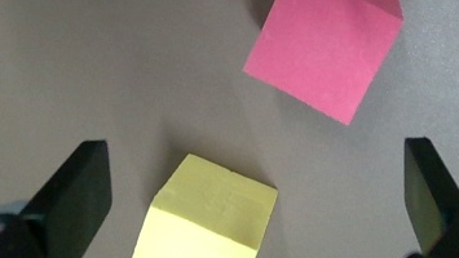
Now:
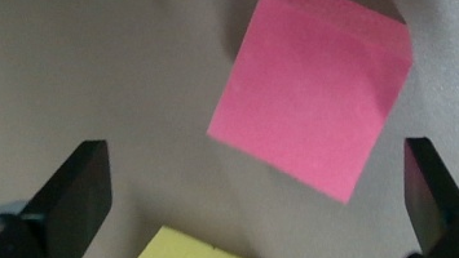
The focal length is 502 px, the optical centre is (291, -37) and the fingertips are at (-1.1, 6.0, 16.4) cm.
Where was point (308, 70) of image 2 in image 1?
[324, 24]
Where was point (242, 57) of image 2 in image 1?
[273, 12]
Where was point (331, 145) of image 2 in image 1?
[339, 81]
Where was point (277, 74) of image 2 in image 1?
[300, 26]
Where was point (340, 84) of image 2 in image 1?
[348, 35]
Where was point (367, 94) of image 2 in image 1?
[368, 44]
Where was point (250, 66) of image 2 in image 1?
[279, 19]
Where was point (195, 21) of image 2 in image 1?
out of view
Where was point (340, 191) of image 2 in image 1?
[344, 116]
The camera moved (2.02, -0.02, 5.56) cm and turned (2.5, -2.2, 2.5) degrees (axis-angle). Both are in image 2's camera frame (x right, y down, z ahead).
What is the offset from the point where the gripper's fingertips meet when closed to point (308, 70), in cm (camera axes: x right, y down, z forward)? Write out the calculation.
Match in image 1: (324, 24)
Lens distortion: small
Without the rotation = (324, 24) rotated by (-2.5, 2.2, -2.5) degrees = (347, 45)
Parallax in x = 347 − 308 = 39 px
Pixels from centre = 347 − 291 = 56 px
Depth = (focal length × move right − pixels from centre × move ahead) ÷ parallax = (502 × 2.02 − 56 × 5.56) ÷ 39 = (1014.04 − 311.36) ÷ 39 = 702.68 ÷ 39 = 18.0 cm
Right of the camera = (x − centre x) × depth ÷ focal length = (308 − 291) × 18.0 ÷ 502 = 0.6 cm
Down from the camera = (y − centre y) × depth ÷ focal length = (70 − (-37)) × 18.0 ÷ 502 = 3.8 cm
From the fingertips = (right, down, depth) − fingertips = (0.6, 3.8, 18.0) − (-1.1, 6.0, 16.4) = (1.7, -2.2, 1.6) cm
Between the fingers? no
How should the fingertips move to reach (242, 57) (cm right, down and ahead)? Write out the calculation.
Match in image 1: (273, 12)
Lens distortion: small
Without the rotation = (273, 12) rotated by (-2.5, 2.2, -2.5) degrees = (295, 35)
Parallax in x = 295 − 242 = 53 px
Pixels from centre = 295 − 291 = 4 px
Depth = (focal length × move right − pixels from centre × move ahead) ÷ parallax = (502 × 2.02 − 4 × 5.56) ÷ 53 = (1014.04 − 22.24) ÷ 53 = 991.8 ÷ 53 = 18.7 cm
Right of the camera = (x − centre x) × depth ÷ focal length = (242 − 291) × 18.7 ÷ 502 = -1.8 cm
Down from the camera = (y − centre y) × depth ÷ focal length = (57 − (-37)) × 18.7 ÷ 502 = 3.5 cm
From the fingertips = (right, down, depth) − fingertips = (-1.8, 3.5, 18.7) − (-1.1, 6.0, 16.4) = (-0.7, -2.5, 2.3) cm
Between the fingers? no
